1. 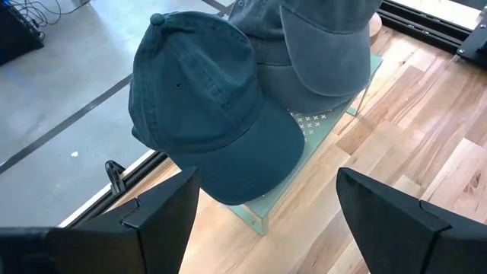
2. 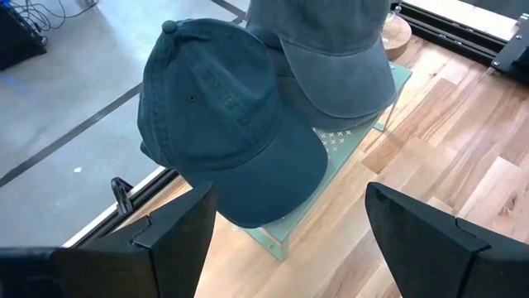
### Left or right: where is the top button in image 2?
Left.

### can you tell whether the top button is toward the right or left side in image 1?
Left.

